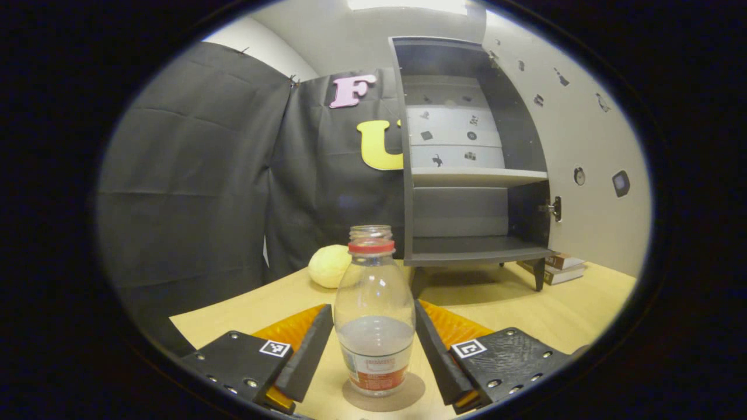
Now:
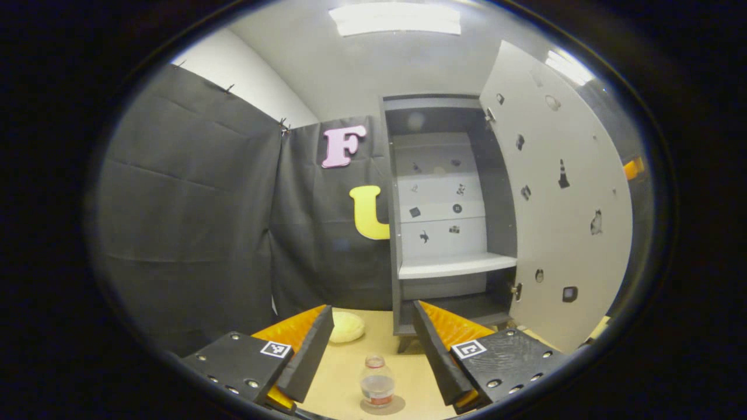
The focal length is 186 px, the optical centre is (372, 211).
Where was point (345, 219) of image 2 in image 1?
[351, 150]
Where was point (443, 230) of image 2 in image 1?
[458, 156]
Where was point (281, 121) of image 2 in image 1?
[291, 77]
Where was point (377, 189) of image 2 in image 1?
[386, 123]
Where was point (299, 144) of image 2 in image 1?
[308, 92]
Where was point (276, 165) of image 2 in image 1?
[283, 110]
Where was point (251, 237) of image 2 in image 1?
[250, 174]
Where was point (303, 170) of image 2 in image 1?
[310, 112]
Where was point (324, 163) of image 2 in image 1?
[332, 104]
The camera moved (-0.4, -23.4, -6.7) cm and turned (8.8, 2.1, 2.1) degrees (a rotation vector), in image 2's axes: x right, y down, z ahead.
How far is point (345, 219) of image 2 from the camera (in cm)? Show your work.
Same point in image 1: (351, 150)
Lens distortion: too large to triangulate
Estimated depth ≈ 99.4 cm
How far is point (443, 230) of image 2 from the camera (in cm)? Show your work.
Same point in image 1: (458, 156)
Lens distortion: too large to triangulate
Estimated depth ≈ 72.7 cm
